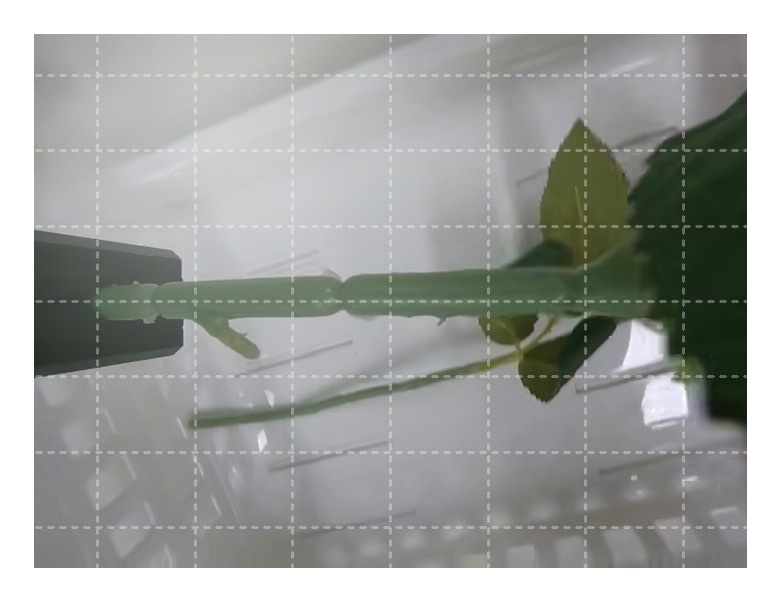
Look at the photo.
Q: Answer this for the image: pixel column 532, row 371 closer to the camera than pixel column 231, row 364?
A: Yes
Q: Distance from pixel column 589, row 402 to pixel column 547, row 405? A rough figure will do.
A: Around 21 mm
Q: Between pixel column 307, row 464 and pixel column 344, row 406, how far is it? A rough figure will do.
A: Around 44 mm
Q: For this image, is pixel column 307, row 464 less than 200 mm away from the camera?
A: No
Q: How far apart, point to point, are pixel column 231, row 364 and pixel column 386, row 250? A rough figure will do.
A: Around 109 mm
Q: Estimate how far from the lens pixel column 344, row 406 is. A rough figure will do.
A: Around 244 mm
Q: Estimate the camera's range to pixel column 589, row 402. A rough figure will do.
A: Around 227 mm
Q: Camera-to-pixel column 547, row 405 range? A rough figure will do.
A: Around 230 mm
